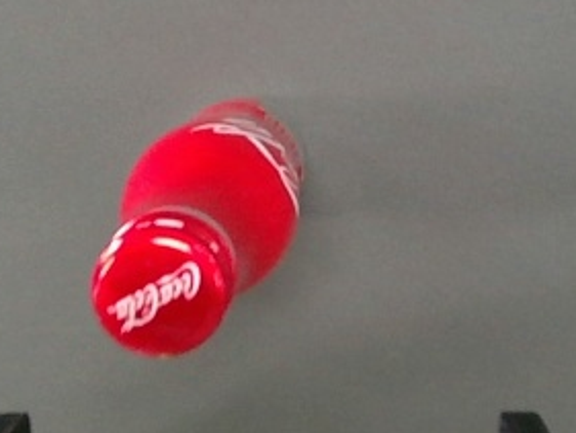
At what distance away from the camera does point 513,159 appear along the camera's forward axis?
13.21 inches

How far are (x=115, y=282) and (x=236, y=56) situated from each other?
188mm

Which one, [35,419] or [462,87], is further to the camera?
[35,419]

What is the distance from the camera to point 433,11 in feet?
1.06

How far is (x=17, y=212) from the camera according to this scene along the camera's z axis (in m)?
0.34

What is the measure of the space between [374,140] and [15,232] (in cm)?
16.0

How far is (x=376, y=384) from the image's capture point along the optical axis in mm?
358

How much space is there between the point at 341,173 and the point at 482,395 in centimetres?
11.9

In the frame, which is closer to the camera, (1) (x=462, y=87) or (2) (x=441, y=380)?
(1) (x=462, y=87)

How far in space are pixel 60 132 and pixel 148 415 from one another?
0.13 meters

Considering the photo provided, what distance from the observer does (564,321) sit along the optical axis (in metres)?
0.35

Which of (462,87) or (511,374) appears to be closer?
(462,87)

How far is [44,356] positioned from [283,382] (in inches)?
4.22

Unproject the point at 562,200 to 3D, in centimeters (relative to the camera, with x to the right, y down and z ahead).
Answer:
(11.9, -0.7, 33.9)

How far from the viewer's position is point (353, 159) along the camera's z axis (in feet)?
1.10

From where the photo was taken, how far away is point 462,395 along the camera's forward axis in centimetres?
35.9

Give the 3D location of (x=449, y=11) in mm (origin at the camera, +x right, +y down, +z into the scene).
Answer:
(68, -86, 323)

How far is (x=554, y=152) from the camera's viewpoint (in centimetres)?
33.5

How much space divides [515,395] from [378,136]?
0.13m

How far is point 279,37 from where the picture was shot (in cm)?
32.6

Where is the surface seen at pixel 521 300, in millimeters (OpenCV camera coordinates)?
(103, 37, 349)
